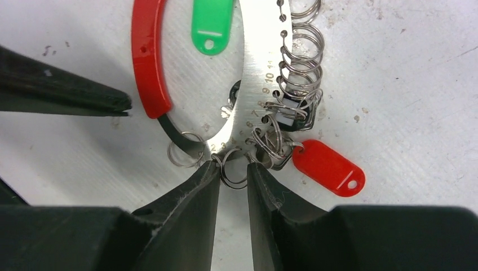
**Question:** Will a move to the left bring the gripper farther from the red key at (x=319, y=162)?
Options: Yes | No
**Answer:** Yes

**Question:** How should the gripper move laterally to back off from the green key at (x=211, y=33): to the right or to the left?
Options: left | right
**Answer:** right

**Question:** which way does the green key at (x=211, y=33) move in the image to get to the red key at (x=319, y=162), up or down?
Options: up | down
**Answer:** down

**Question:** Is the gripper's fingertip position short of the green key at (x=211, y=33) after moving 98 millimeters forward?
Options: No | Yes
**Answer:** No

